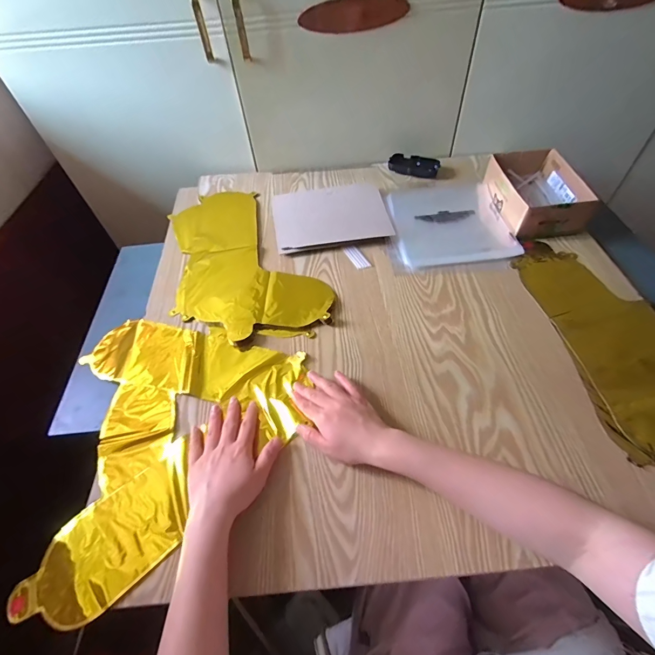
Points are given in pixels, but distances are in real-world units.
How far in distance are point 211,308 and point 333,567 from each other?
41.4cm

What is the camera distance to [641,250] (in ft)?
2.201

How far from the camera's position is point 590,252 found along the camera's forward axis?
0.641 m

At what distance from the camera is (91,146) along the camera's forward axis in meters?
0.861

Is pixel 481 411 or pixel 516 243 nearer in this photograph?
pixel 481 411

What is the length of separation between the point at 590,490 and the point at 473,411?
14.6 cm

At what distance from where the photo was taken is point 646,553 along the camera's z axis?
0.982 feet

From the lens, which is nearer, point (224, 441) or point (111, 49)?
point (224, 441)

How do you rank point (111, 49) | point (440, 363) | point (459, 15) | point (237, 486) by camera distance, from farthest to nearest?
1. point (111, 49)
2. point (459, 15)
3. point (440, 363)
4. point (237, 486)

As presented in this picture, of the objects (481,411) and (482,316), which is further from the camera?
(482,316)

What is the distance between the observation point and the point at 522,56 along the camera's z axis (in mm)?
851

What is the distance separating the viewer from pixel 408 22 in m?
0.696

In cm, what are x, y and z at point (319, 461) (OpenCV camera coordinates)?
(-1.0, 16.7, 44.6)

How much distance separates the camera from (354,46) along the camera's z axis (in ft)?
2.342

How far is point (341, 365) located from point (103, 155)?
2.707 ft

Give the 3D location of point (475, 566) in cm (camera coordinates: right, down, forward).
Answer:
(15.3, 24.7, 37.0)

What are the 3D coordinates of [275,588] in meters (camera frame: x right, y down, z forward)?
(-0.053, 0.267, 0.367)

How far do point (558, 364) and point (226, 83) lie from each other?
848 millimetres

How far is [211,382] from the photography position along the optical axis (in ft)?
1.699

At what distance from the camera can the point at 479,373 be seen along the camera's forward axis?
0.510 meters

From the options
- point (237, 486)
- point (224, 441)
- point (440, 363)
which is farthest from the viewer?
point (440, 363)

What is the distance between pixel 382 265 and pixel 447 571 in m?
0.459

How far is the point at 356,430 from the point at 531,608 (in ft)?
1.085
